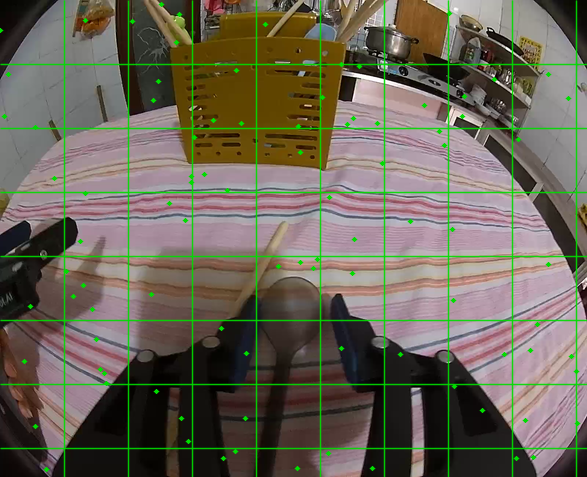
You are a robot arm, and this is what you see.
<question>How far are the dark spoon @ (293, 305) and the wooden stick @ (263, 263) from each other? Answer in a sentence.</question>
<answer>I get 1.5 inches.</answer>
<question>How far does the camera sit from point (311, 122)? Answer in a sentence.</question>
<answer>It's 7.3 inches away.</answer>
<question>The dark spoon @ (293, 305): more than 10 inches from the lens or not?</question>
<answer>No.</answer>
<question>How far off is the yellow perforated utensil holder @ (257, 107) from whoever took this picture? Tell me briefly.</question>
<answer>Approximately 6.8 inches.</answer>
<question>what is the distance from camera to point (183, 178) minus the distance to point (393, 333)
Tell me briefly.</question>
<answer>About 3.0 inches further away.</answer>
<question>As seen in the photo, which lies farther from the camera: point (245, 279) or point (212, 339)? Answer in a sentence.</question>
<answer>Point (245, 279) is farther.</answer>
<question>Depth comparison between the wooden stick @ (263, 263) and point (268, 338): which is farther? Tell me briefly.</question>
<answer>Farther: the wooden stick @ (263, 263)</answer>
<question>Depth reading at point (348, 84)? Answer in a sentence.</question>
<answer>The camera is 32.5 inches from point (348, 84).</answer>
